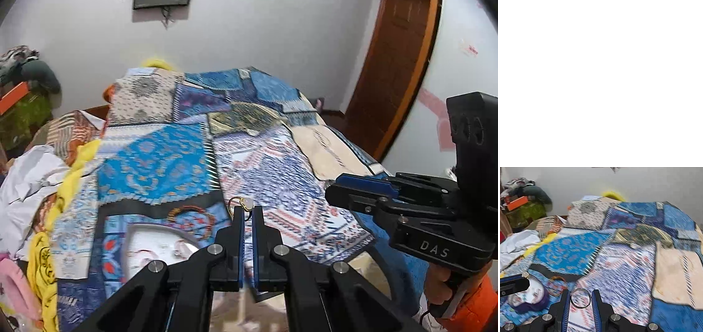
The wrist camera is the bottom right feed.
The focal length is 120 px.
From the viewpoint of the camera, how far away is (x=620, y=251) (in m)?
0.354

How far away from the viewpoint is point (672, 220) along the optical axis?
61.1 centimetres

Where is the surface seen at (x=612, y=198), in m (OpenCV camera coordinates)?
(0.160, -0.623, 1.450)

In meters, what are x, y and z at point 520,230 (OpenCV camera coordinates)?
(-1.156, -0.309, 1.530)

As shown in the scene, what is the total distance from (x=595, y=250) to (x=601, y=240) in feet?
0.323

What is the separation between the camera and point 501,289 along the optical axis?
0.341ft

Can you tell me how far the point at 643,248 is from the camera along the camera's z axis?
1.061 ft

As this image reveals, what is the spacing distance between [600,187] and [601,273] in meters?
1.375

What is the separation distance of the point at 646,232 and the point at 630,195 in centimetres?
107.2

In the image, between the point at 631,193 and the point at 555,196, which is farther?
the point at 555,196

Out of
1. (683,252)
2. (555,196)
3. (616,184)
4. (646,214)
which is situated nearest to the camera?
(683,252)

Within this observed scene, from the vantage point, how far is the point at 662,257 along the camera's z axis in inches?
11.91

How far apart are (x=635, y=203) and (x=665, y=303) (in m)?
0.731

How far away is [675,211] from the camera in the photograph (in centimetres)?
64.7

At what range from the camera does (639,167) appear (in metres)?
1.124

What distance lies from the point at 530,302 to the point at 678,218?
0.778m

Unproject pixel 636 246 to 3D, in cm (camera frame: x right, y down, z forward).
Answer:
(11.1, -1.1, 38.6)

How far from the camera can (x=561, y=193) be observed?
5.108 ft

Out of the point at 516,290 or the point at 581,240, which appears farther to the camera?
the point at 581,240

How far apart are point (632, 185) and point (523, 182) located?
1416 mm

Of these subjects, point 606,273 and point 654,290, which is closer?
point 654,290

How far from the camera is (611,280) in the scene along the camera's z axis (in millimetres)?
241

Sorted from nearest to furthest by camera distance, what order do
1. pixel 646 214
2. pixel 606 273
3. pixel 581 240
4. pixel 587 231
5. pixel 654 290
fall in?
pixel 654 290 → pixel 606 273 → pixel 581 240 → pixel 587 231 → pixel 646 214
